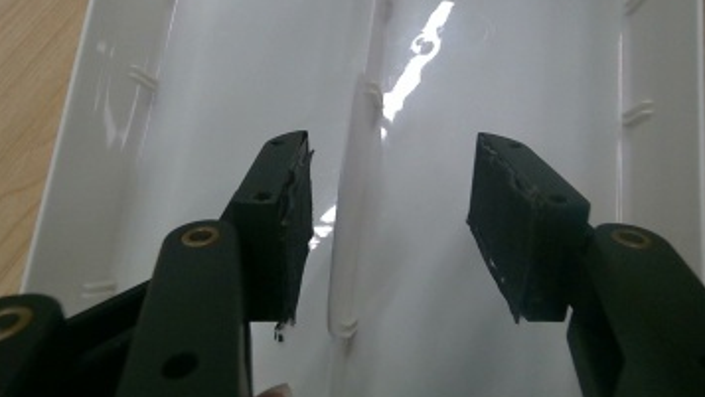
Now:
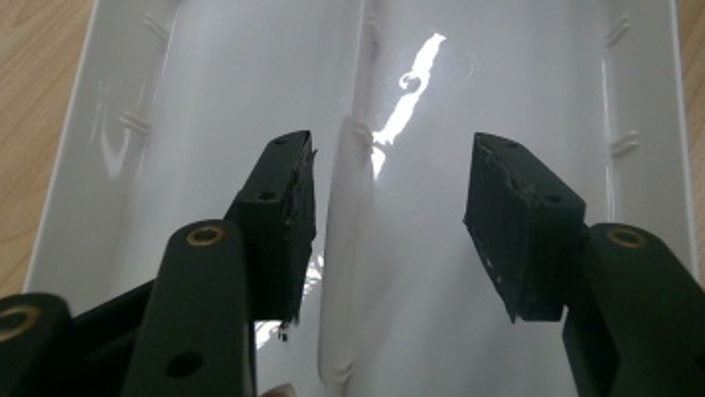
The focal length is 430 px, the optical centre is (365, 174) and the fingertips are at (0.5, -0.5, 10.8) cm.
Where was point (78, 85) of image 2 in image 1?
[82, 49]
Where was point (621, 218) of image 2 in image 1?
[629, 196]
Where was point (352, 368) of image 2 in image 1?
[357, 326]
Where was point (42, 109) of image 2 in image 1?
[45, 61]
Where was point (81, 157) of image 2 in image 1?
[84, 128]
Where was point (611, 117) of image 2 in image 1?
[625, 87]
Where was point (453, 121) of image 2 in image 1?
[463, 89]
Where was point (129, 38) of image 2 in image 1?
out of view
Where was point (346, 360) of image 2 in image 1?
[351, 318]
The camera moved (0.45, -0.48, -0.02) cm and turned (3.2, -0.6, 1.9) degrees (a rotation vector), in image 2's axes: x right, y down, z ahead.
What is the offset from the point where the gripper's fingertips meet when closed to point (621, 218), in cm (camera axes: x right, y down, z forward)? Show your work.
Same point in image 1: (629, 196)
Lens distortion: small
Without the rotation = (629, 196) rotated by (-3.2, 0.6, -1.9) degrees = (637, 211)
Disparity in x = 637 - 621 = 16 px
Pixels from centre = 637 - 365 = 272 px
Depth = (focal length · move right - pixels from centre · move ahead) / disparity = (430 · 0.45 - 272 · (-0.02)) / 16 = (193.5 - (-5.44)) / 16 = 198.94 / 16 = 12.4 cm
Right of the camera = (x - centre x) · depth / focal length = (621 - 365) · 12.4 / 430 = 7.4 cm
Down from the camera = (y - centre y) · depth / focal length = (218 - 174) · 12.4 / 430 = 1.3 cm
From the fingertips = (right, down, depth) - fingertips = (7.4, 1.3, 12.4) - (0.5, -0.5, 10.8) = (6.9, 1.8, 1.6) cm
Is that point where the fingertips would close? no
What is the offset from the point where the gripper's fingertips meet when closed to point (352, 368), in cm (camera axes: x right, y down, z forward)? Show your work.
Same point in image 1: (357, 326)
Lens distortion: small
Without the rotation = (357, 326) rotated by (-3.2, 0.6, -1.9) degrees = (367, 354)
Disparity in x = 367 - 352 = 15 px
Pixels from centre = 367 - 365 = 2 px
Depth = (focal length · move right - pixels from centre · move ahead) / disparity = (430 · 0.45 - 2 · (-0.02)) / 15 = (193.5 - (-0.04)) / 15 = 193.54 / 15 = 12.9 cm
Right of the camera = (x - centre x) · depth / focal length = (352 - 365) · 12.9 / 430 = -0.4 cm
Down from the camera = (y - centre y) · depth / focal length = (368 - 174) · 12.9 / 430 = 5.8 cm
From the fingertips = (right, down, depth) - fingertips = (-0.4, 5.8, 12.9) - (0.5, -0.5, 10.8) = (-0.9, 6.3, 2.1) cm
Is that point where the fingertips would close? no
